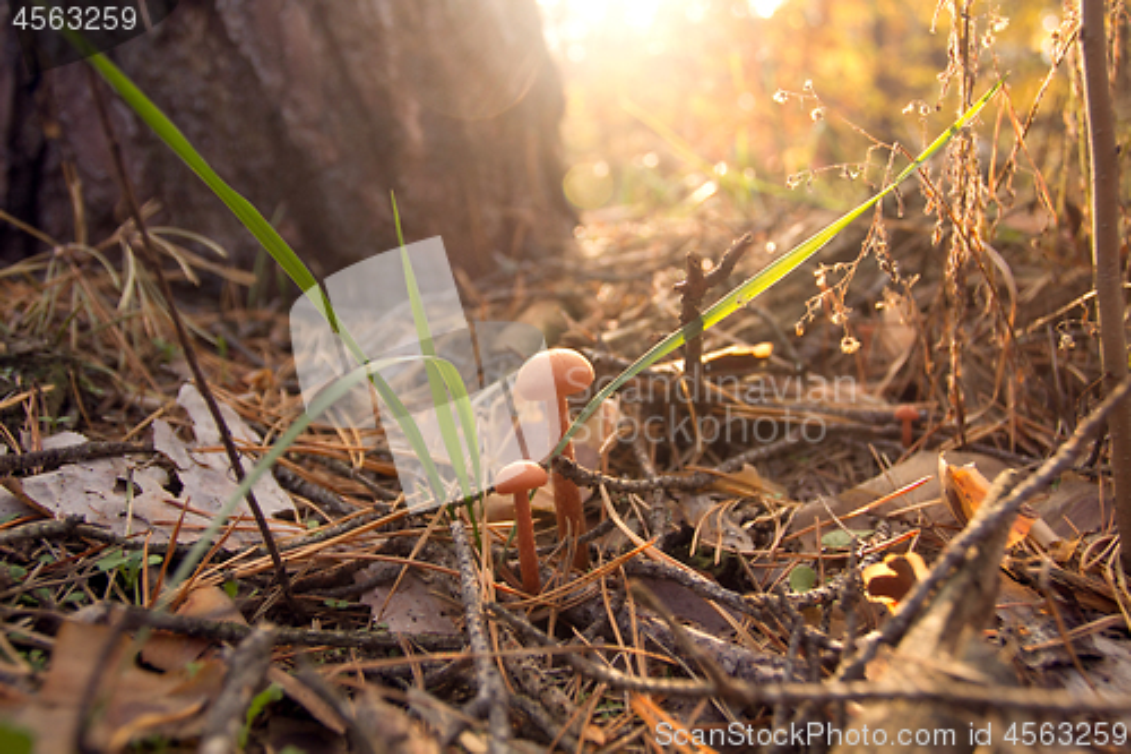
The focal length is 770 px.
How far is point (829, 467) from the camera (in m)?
0.348
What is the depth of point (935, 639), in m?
0.179
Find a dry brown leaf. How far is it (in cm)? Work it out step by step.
Position in the image: (976, 494)
Edges: (939, 474), (1050, 542)
Span in the image = sqrt((1050 - 939)^2 + (542 - 474)^2) = 130 px
Actual span ≈ 4.4 cm
Depth = focal length * actual span / span in the image = 770 * 4.4 / 130 = 26.1 cm
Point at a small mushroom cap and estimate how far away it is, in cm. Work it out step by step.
Position in the image: (553, 374)
Edges: (514, 386), (591, 367)
Span in the image = sqrt((591 - 514)^2 + (386 - 367)^2) = 79 px
Actual span ≈ 2.6 cm
Depth = focal length * actual span / span in the image = 770 * 2.6 / 79 = 25.3 cm
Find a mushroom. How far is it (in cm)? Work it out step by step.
Position in the image: (555, 388)
Edges: (550, 349), (577, 567)
Span in the image = sqrt((577 - 550)^2 + (567 - 349)^2) = 220 px
Actual span ≈ 7.3 cm
Depth = focal length * actual span / span in the image = 770 * 7.3 / 220 = 25.6 cm
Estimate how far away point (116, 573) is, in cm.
24.5
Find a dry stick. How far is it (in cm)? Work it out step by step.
Position in the image: (186, 340)
Edges: (87, 69), (295, 612)
Span in the image = sqrt((295 - 87)^2 + (612 - 69)^2) = 581 px
Actual span ≈ 16.2 cm
Depth = focal length * actual span / span in the image = 770 * 16.2 / 581 = 21.5 cm
